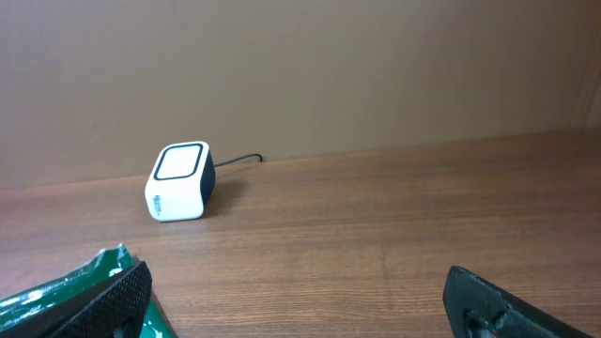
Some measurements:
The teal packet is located 16 inches from the end effector's fingertips.
